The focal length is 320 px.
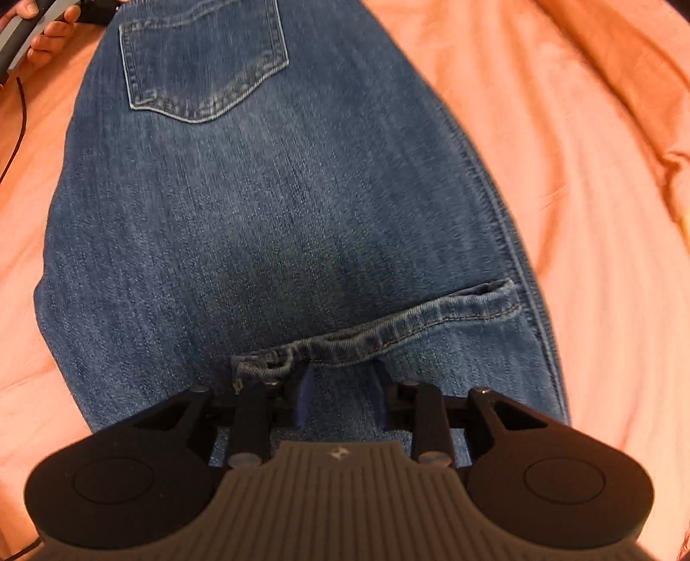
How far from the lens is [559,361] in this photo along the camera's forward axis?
0.565ft

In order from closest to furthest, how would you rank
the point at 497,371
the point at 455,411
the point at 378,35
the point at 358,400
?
1. the point at 455,411
2. the point at 358,400
3. the point at 497,371
4. the point at 378,35

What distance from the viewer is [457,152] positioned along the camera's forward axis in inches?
7.16

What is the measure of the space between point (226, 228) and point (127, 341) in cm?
7.9

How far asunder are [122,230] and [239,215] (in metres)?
0.069

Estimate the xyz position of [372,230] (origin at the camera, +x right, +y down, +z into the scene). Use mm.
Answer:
(15, -32, 164)

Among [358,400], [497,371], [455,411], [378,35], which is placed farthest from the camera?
[378,35]

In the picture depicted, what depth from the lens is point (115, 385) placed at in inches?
5.15

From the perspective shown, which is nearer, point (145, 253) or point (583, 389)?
point (145, 253)

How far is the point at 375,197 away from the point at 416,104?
82 millimetres

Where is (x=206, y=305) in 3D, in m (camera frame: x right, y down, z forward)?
(-0.066, 0.006, 0.145)

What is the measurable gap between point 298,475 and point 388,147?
0.172m

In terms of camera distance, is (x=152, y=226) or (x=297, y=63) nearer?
(x=152, y=226)

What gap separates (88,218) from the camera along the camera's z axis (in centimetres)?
13.9

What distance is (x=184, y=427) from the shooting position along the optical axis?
2.57 inches

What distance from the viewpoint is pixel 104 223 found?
0.141 metres

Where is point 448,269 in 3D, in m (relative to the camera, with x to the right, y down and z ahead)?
(0.056, -0.013, 0.166)

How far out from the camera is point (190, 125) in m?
0.158

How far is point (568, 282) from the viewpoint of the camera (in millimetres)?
184

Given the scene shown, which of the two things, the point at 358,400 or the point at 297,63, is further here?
the point at 297,63

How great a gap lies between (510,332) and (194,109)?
23.3 cm

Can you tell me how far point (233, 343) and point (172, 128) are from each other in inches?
5.30

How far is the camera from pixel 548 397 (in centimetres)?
16.6
